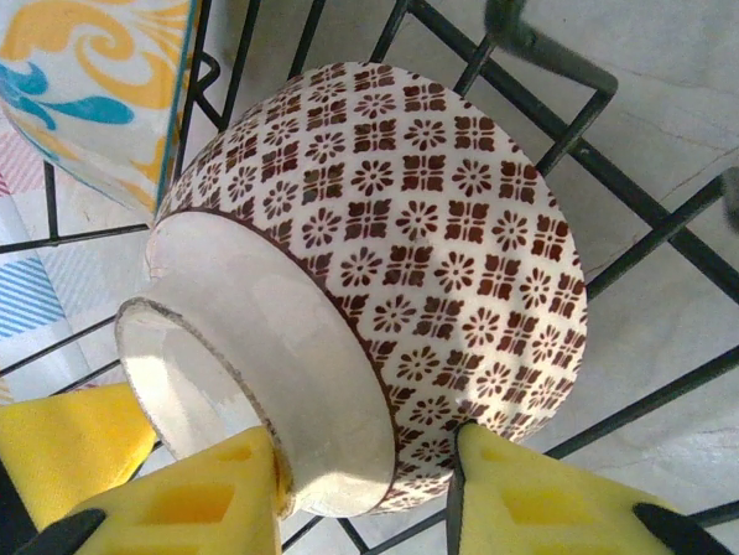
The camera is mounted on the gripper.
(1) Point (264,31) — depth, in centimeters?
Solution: Its depth is about 18.0 centimeters.
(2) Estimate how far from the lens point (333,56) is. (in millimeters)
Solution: I'd say 162 millimeters.
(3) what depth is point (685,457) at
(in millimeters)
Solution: Maybe 125 millimeters.
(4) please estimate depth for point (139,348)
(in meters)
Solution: 0.108 meters from the camera.
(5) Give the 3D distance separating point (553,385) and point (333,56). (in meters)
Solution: My estimate is 0.125 meters.
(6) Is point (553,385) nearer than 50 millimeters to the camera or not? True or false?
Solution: False
